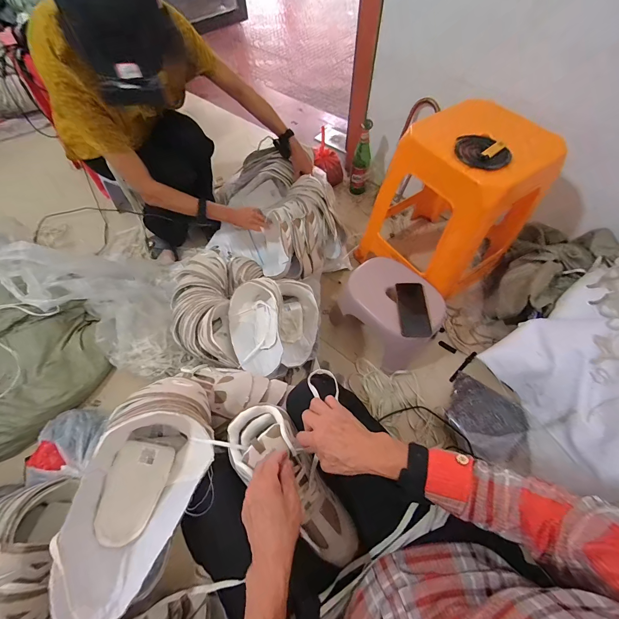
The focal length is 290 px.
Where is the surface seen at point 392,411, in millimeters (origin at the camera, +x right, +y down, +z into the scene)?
(243, 299, 852)

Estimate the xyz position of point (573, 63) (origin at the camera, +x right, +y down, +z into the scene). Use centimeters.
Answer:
(73.6, -68.7, 81.1)

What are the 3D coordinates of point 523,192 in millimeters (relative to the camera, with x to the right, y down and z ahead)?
(572, -313, 778)

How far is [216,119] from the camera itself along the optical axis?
1.51 m

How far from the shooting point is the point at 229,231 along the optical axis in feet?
3.58

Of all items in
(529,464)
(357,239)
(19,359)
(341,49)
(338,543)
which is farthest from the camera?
(341,49)

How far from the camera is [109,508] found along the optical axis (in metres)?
0.42

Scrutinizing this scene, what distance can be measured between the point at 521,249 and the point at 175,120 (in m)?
1.12

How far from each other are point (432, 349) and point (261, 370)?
559 millimetres

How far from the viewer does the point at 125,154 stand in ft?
2.44

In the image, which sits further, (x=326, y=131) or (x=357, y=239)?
(x=326, y=131)

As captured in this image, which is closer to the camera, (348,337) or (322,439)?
(322,439)

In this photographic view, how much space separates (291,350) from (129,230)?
42.03 inches

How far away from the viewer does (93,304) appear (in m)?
1.00

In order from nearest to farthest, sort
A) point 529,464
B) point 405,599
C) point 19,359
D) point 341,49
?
point 405,599, point 529,464, point 19,359, point 341,49

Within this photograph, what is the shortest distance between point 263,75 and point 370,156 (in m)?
1.44

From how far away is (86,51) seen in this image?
1.903 ft

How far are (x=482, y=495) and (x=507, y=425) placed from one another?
60.2cm

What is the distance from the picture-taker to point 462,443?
2.458 ft

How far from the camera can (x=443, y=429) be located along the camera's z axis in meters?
0.80

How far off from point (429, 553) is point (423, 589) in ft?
0.13

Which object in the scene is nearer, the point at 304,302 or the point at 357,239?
the point at 304,302

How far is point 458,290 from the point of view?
101.0 centimetres
